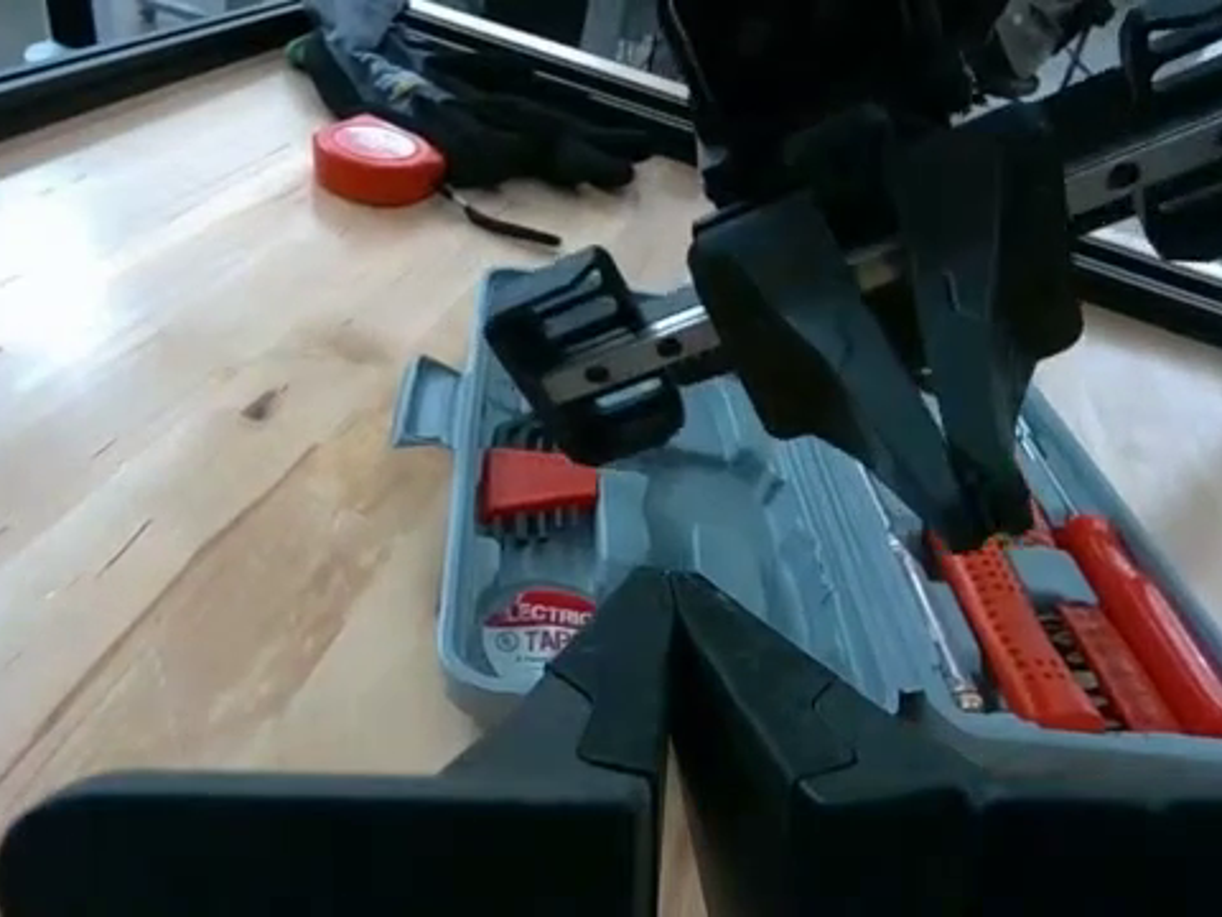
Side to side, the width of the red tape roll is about 6.4cm.
